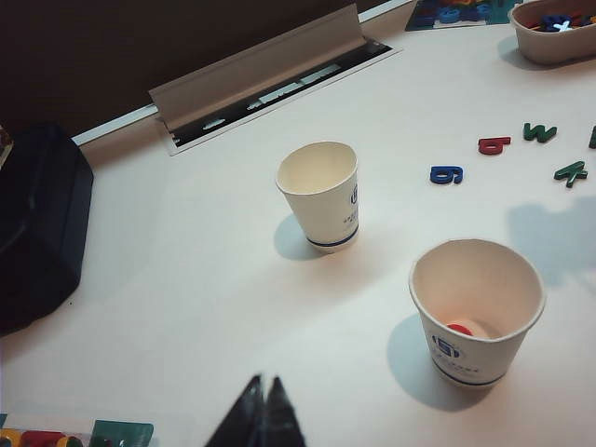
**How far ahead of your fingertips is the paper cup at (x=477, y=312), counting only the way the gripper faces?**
~173 millimeters

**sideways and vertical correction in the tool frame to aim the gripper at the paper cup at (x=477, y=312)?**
130 millimeters right; 123 millimeters down

